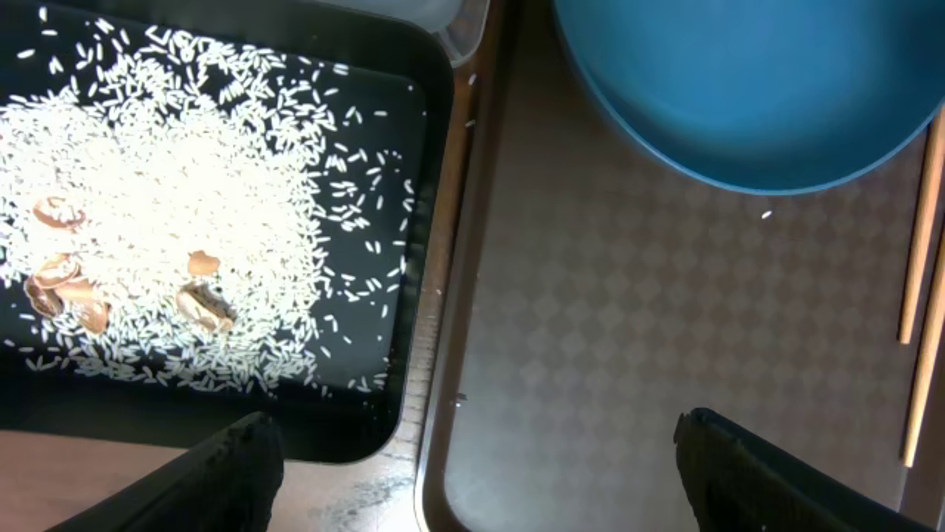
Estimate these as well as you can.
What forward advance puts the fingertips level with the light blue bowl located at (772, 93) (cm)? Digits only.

19.6

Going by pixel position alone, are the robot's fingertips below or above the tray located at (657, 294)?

below

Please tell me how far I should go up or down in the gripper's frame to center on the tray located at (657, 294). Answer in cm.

down by 5.4

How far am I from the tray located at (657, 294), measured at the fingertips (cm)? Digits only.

18.8

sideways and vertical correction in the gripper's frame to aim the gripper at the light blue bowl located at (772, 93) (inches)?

right by 6.2, up by 1.7

